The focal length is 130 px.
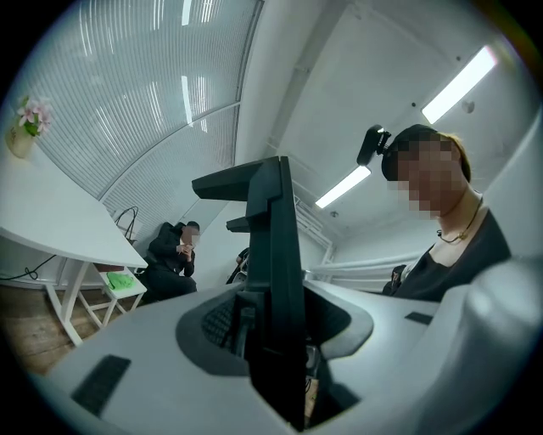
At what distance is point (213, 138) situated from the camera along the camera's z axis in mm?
1232

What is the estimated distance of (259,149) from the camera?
2558mm

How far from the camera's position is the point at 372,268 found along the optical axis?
1.789 metres

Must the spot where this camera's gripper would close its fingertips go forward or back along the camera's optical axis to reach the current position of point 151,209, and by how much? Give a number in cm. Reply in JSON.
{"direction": "forward", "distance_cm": 86.3}

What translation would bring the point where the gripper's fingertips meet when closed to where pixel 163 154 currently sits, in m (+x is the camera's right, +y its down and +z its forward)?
(-0.878, -0.571, 0.684)

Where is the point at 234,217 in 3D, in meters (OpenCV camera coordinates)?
(-0.846, -0.025, 2.914)

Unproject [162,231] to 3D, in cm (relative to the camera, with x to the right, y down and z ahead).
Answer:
(-119.9, 14.8, 116.8)

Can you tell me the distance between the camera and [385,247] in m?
2.006

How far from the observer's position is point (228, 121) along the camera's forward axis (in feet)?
4.071

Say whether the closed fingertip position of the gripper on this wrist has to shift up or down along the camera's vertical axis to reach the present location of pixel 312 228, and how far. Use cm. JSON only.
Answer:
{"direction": "down", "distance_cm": 19.5}

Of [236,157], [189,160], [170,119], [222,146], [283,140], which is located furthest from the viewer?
[283,140]

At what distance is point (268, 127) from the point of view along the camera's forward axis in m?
2.201

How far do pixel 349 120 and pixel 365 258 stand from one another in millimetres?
2612

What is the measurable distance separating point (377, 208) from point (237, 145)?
2.925 metres

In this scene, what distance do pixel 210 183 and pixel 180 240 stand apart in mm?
1554

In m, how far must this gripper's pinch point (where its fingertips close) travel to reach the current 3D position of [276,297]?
0.031

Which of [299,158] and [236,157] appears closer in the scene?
[236,157]

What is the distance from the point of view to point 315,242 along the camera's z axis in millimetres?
3384

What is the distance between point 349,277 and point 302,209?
79.59 inches

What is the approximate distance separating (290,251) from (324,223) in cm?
346.7

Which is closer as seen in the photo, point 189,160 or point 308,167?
point 189,160

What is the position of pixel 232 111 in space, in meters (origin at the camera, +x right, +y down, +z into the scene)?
(-0.438, -1.198, 1.167)

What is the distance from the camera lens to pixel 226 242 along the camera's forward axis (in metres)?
2.624

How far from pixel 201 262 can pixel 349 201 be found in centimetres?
335.1

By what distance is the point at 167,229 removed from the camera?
1226 millimetres

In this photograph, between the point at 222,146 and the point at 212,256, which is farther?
the point at 212,256

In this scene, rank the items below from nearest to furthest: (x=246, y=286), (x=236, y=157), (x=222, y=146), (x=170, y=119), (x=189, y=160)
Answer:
(x=246, y=286) < (x=170, y=119) < (x=189, y=160) < (x=222, y=146) < (x=236, y=157)
